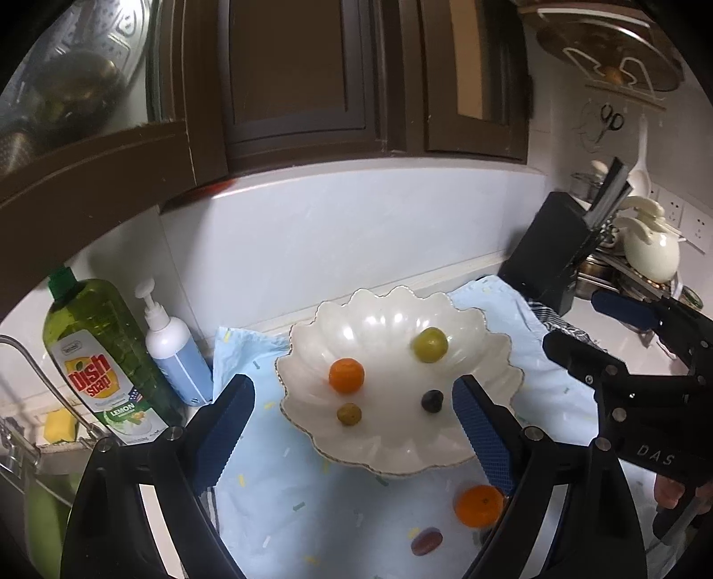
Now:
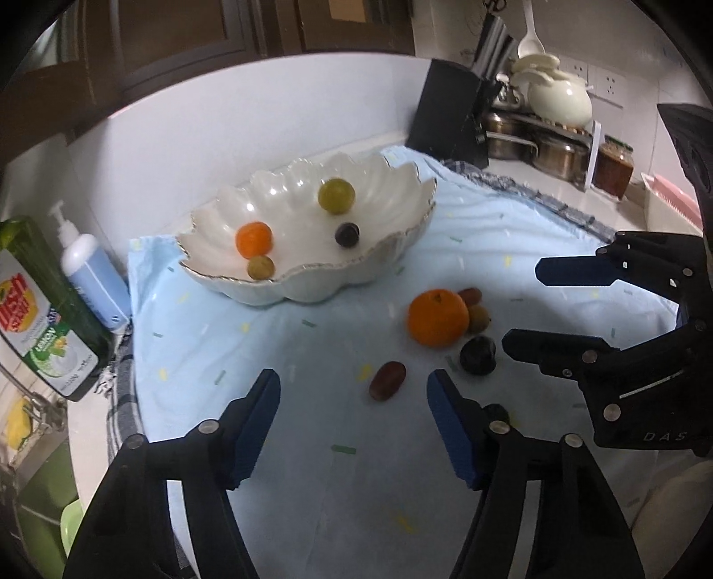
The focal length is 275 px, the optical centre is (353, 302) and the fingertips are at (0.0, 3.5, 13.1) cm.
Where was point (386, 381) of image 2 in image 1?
[426, 545]
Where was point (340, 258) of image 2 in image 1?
[420, 422]
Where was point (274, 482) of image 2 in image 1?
out of view
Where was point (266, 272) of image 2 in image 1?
[352, 420]
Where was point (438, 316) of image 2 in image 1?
[479, 512]
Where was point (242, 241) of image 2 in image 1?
[336, 377]
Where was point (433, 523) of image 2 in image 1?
out of view
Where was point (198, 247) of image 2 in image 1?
[293, 372]
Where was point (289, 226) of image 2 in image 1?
[380, 364]
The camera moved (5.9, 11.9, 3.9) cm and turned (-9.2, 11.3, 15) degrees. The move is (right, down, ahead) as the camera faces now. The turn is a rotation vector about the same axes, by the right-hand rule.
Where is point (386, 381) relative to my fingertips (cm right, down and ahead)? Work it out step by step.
In image 1: (426, 545)
Lens distortion: too large to triangulate
Depth ~ 17.7 cm
Right of the camera = (x - centre x) * depth / focal length = (386 - 353) * 17.7 / 275 = 2.1 cm
Down from the camera = (y - centre y) * depth / focal length = (381 - 302) * 17.7 / 275 = 5.1 cm
From the fingertips = (right, down, depth) - fingertips = (2.1, 5.1, 17.7) - (0.0, 3.5, 13.1) = (2.1, 1.6, 4.6) cm
If I closed now, would that point be between the fingertips? no
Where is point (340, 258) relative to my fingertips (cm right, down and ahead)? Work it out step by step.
In image 1: (420, 422)
Lens distortion: too large to triangulate
Depth ~ 28.4 cm
Right of the camera = (x - centre x) * depth / focal length = (340 - 353) * 28.4 / 275 = -1.3 cm
Down from the camera = (y - centre y) * depth / focal length = (258 - 302) * 28.4 / 275 = -4.5 cm
From the fingertips = (right, down, depth) - fingertips = (-1.3, -4.5, 28.4) - (0.0, 3.5, 13.1) = (-1.3, -8.0, 15.3) cm
If I closed now, would that point be between the fingertips? no
